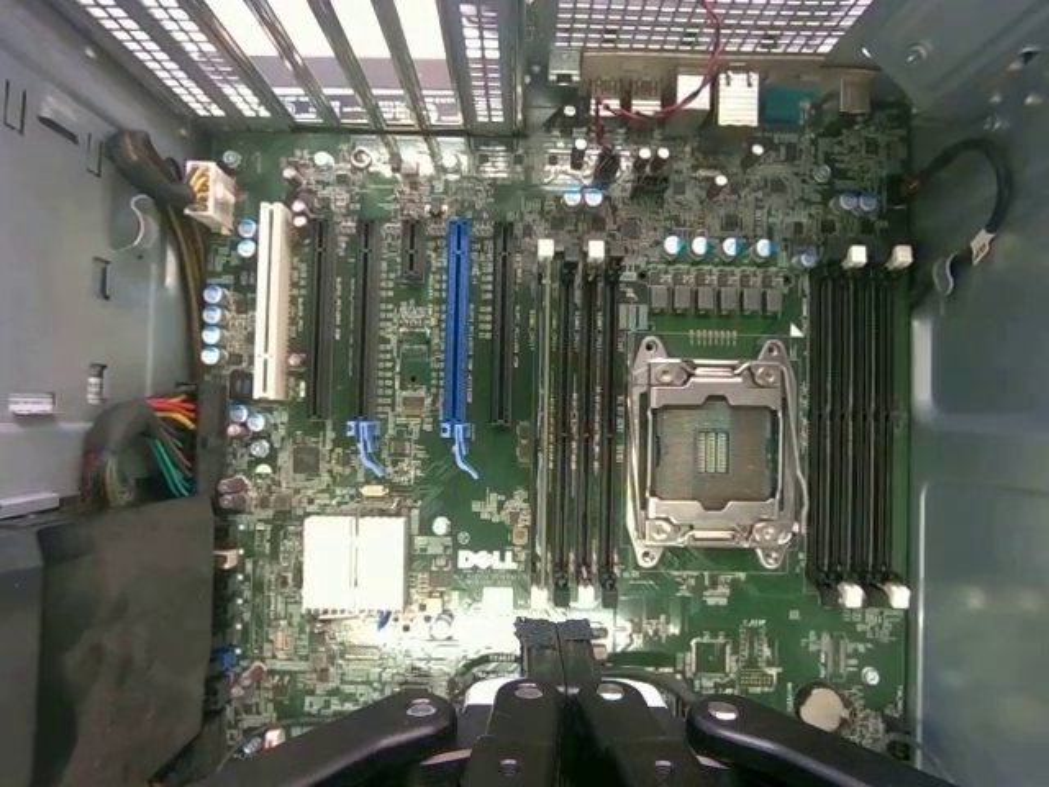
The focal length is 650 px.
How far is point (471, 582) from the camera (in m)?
0.294
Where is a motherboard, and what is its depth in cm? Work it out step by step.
Location: (559, 376)
Edge pixels: (228, 427), (907, 427)
Size in pixels = 907 − 228 = 679 px
Actual size ≈ 30.9 cm
Distance from the camera = focal length × actual size / size in pixels = 650 × 30.9 / 679 = 29.6 cm
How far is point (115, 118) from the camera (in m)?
0.241
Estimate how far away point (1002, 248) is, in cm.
24.7
